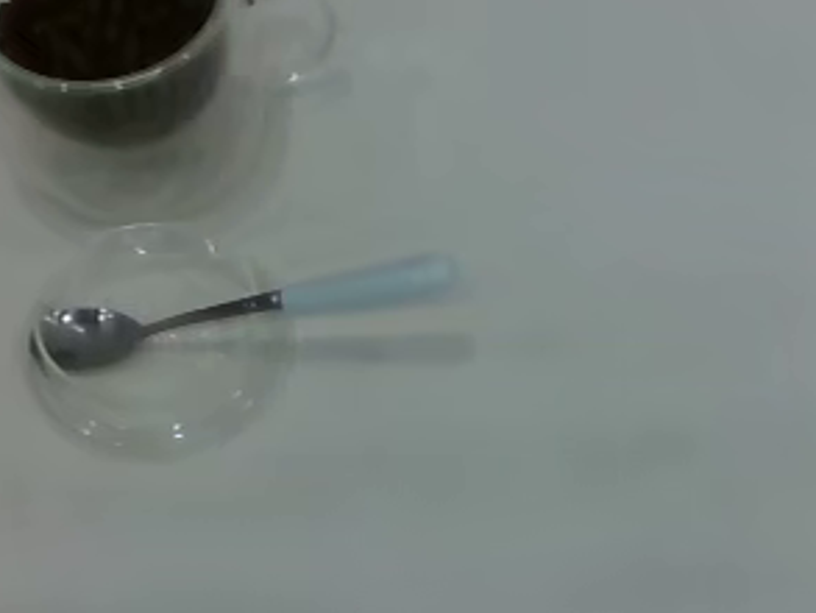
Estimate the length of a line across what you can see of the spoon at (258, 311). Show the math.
Actual span: about 13.9 cm
Opposite edges: (41, 343), (451, 283)
Span in pixels = sqrt((451 - 41)^2 + (343 - 283)^2) = 414 px
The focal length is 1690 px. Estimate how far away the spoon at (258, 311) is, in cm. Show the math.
Distance = focal length * actual span / span in pixels = 1690 * 13.9 / 414 = 56.7 cm
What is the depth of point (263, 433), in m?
0.553
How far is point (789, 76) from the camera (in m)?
0.628
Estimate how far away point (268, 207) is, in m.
0.603
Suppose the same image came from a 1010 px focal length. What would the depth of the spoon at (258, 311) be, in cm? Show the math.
Distance = focal length * actual span / span in pixels = 1010 * 13.9 / 414 = 33.9 cm
